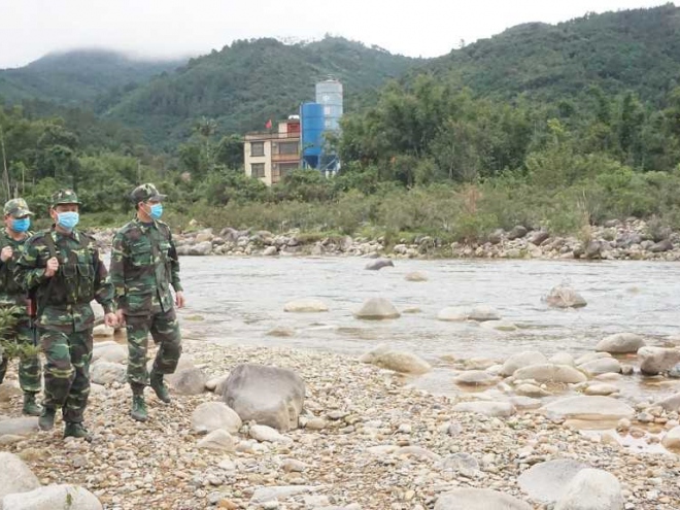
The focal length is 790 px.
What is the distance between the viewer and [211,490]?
15.3 feet

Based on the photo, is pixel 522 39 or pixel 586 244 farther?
pixel 522 39

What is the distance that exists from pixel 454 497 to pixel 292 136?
174 feet

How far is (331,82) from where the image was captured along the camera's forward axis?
59658 millimetres

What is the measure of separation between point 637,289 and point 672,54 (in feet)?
196

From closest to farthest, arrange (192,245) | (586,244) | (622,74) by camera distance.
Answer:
(586,244)
(192,245)
(622,74)

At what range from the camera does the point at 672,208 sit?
25.3 meters

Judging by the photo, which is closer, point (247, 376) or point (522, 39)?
point (247, 376)

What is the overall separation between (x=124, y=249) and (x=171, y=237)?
444 millimetres

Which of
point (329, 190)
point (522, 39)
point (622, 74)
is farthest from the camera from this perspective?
point (522, 39)

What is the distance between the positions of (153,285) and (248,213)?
1205 inches

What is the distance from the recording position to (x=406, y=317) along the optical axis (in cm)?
1316

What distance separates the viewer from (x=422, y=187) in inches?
1470

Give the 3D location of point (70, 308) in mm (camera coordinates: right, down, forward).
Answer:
(-1799, 358, 5242)

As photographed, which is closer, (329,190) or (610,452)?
(610,452)

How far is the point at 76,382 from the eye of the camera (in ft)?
17.4

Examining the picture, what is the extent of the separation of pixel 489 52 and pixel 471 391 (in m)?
74.0

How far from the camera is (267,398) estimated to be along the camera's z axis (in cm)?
611

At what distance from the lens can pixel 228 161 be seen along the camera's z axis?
184ft

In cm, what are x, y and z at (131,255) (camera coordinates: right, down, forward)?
(-154, 0, 582)

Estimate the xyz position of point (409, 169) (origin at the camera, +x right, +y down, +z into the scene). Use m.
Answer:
(3.75, -4.61, 42.79)

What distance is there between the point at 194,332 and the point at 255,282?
7438 millimetres

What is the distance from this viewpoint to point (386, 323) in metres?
12.7
